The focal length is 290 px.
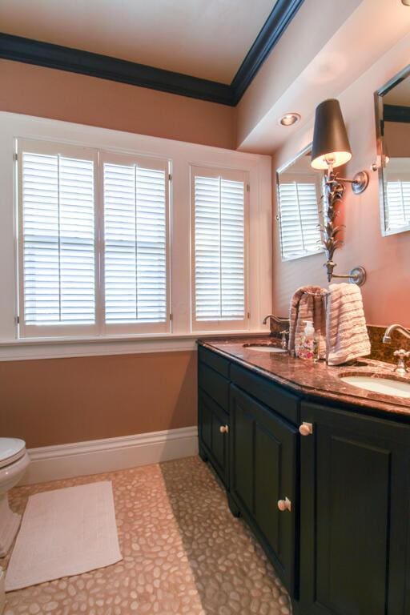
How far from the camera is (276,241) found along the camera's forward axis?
238 cm

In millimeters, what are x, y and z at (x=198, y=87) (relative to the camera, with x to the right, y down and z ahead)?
(-52, -1663, 2219)

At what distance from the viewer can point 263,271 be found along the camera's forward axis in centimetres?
241

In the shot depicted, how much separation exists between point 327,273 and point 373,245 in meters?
0.32

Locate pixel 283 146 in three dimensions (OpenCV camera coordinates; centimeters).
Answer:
(60, -122, 222)

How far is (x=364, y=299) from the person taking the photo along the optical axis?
1.51 m

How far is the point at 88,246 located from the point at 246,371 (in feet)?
4.48

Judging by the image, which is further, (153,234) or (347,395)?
(153,234)

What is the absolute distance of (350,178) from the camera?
160 centimetres

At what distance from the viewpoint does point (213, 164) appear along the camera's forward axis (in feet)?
7.46

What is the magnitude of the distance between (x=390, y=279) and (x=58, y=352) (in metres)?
2.00

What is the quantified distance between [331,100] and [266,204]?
974mm

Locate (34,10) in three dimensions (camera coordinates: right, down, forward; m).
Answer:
(-0.97, -1.69, 1.67)

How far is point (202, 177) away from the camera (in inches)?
88.6

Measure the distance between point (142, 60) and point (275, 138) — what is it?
1062 mm

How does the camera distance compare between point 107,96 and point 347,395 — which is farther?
point 107,96

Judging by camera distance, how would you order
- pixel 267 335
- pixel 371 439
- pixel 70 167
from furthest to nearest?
pixel 267 335, pixel 70 167, pixel 371 439

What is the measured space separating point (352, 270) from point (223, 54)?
170 cm

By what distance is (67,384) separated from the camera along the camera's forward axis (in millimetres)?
2004

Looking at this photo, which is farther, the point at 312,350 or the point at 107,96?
the point at 107,96

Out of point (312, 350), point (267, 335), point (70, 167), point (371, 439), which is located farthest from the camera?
point (267, 335)

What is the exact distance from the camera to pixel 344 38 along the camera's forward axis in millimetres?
1291

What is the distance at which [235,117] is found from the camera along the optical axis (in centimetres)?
235
